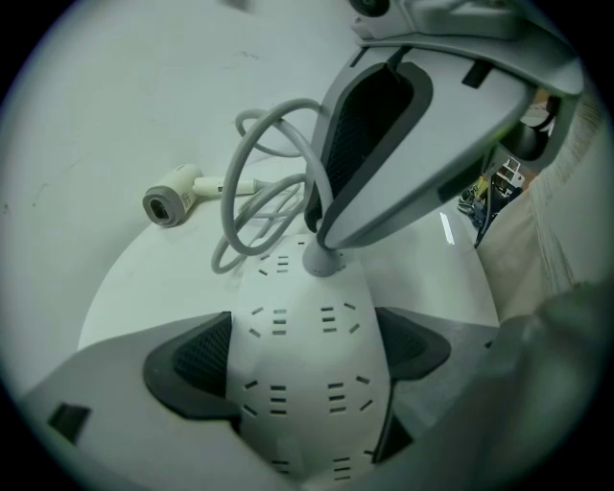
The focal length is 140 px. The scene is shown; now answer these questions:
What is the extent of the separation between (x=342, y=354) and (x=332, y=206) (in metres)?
0.08

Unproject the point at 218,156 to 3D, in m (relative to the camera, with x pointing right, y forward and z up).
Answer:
(-0.204, 0.279, 0.205)

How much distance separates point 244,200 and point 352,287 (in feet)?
0.72

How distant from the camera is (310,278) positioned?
0.333 ft

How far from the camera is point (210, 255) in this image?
153mm

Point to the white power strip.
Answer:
(299, 315)

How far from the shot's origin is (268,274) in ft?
0.34

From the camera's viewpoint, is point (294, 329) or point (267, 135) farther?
point (267, 135)

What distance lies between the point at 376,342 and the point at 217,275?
0.15 meters

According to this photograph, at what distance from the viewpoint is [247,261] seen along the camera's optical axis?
11.2 cm

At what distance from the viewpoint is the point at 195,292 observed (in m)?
0.12

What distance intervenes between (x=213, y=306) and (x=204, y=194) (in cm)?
20.3

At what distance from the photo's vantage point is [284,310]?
8.9cm

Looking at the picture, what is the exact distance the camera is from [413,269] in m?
0.14

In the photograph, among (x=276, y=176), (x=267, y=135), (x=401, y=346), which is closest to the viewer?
(x=401, y=346)

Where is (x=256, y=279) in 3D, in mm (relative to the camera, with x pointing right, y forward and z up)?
(-36, 103, -26)

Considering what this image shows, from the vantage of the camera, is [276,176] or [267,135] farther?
[267,135]

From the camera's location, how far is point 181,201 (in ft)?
0.59
